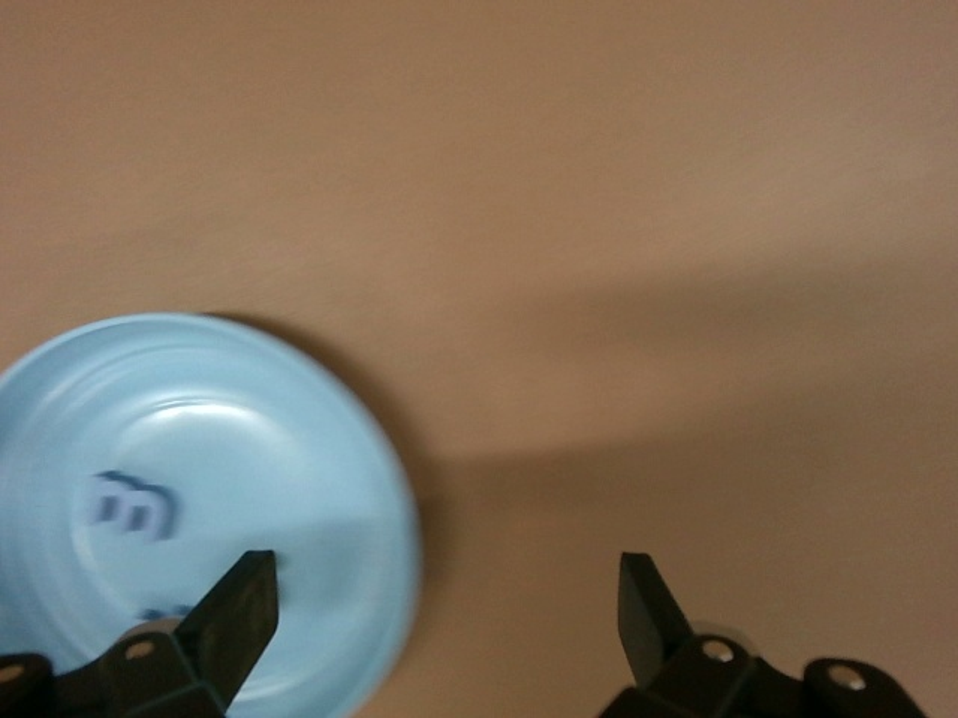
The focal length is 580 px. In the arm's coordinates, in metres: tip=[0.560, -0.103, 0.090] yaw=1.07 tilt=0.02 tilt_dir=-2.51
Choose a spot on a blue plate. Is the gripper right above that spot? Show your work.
Blue plate: pixel (174, 442)
Spot straight below the gripper: (465, 486)
Error right in the image ≈ -0.130 m
Error up in the image ≈ 0.023 m
Image right, in the arm's axes = (cos(yaw), sin(yaw)) = (cos(1.07), sin(1.07)) = (0.480, 0.877)
Image up, in the arm's axes = (-sin(yaw), cos(yaw)) = (-0.877, 0.480)
Move = error right × image right + error up × image up = -0.130 × (0.480, 0.877) + 0.023 × (-0.877, 0.480) = (-0.083, -0.103) m
Goal = tip + move = (0.560, -0.103) + (-0.083, -0.103) = (0.477, -0.206) m
Distance to move = √((-0.083)² + (-0.103)²) = 0.132 m
Lined up (within 0.02 m)? 0.132 ≥ 0.02, so no
